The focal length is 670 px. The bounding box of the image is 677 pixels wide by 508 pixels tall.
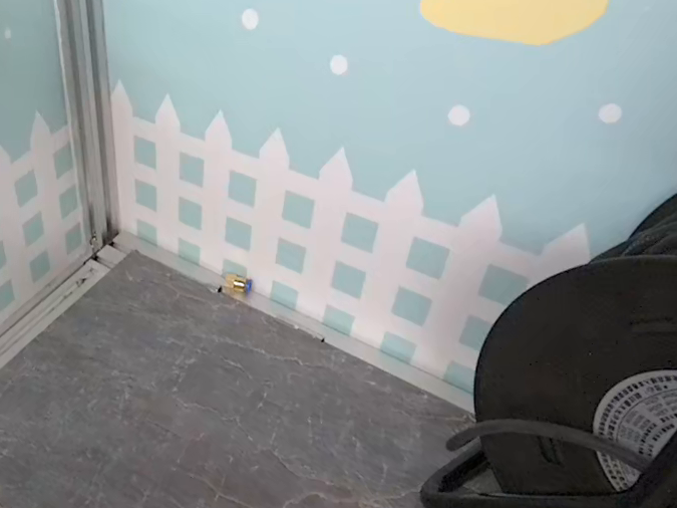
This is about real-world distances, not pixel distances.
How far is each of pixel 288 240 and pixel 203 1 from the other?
220mm

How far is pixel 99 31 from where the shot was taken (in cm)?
66.7

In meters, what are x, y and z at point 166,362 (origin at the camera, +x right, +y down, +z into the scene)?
(-0.159, 0.094, 0.631)

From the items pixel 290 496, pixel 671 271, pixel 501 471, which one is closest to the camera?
pixel 671 271

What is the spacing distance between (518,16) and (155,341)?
0.37 m

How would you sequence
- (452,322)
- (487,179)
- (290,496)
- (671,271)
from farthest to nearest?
(452,322), (487,179), (290,496), (671,271)

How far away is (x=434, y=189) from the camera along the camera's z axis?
2.020 feet

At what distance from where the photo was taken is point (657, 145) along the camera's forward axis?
542mm

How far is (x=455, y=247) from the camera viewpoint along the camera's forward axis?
2.071 ft

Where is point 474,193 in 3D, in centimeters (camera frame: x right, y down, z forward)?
(9.3, -3.9, 60.5)

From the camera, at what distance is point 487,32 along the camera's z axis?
54.6 cm

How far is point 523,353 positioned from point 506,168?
0.16m

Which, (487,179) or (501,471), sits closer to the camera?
(501,471)

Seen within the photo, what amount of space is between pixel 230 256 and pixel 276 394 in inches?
6.94

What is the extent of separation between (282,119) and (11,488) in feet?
1.26

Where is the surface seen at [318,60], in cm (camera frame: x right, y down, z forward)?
(-2.4, -14.3, 60.3)

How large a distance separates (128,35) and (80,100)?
3.25 inches

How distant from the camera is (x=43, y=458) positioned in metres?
0.52

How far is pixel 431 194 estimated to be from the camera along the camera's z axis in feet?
2.03

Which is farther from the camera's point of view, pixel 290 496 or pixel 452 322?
pixel 452 322

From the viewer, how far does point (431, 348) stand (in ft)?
2.26

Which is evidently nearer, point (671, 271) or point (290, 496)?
point (671, 271)

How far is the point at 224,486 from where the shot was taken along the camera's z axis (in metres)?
0.54
